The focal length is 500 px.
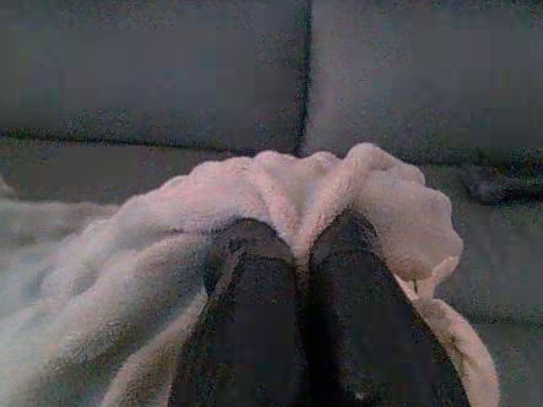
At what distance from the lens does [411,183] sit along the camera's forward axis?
12.6cm

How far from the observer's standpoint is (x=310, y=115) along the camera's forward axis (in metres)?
0.804

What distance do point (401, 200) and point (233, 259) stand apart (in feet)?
0.182

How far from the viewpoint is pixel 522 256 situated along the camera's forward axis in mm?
629

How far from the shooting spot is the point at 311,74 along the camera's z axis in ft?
2.604

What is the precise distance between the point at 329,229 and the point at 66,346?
0.052 m

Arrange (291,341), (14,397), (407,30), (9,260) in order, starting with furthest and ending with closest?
(407,30) > (9,260) > (14,397) > (291,341)

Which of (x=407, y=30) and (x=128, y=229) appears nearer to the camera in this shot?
(x=128, y=229)

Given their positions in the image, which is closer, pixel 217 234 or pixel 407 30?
pixel 217 234

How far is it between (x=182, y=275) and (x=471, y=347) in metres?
0.062

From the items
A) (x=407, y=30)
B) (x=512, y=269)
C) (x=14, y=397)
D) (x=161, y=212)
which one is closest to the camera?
(x=14, y=397)

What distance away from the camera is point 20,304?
0.128 metres

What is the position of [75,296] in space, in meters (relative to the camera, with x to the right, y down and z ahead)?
(-0.043, 0.020, 0.106)

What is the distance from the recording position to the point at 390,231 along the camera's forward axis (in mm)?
115

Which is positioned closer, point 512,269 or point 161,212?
point 161,212

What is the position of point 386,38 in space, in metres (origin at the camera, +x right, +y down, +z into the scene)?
(0.178, -0.256, 0.771)

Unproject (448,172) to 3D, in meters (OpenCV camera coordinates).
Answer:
(0.276, -0.049, 0.784)

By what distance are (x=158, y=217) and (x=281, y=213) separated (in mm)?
32

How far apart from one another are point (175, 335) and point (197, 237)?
0.020 meters

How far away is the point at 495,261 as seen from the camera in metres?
0.616

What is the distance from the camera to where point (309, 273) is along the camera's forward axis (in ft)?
0.274

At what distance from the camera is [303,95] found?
0.802 meters

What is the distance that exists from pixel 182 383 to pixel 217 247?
0.034 metres
